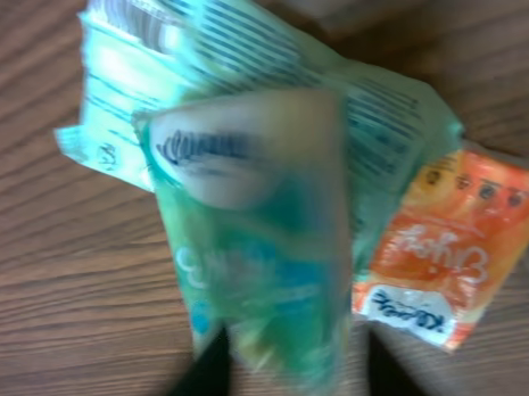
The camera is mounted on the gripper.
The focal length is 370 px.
If the orange packet located at (464,225) and the green packet located at (245,151) swapped places, which one would move rightward in the picture, the orange packet located at (464,225) or the green packet located at (245,151)?
Answer:
the green packet
Right or left: which direction should I push the orange packet located at (464,225) to close its gap with the photo's centre line?
Answer:
left
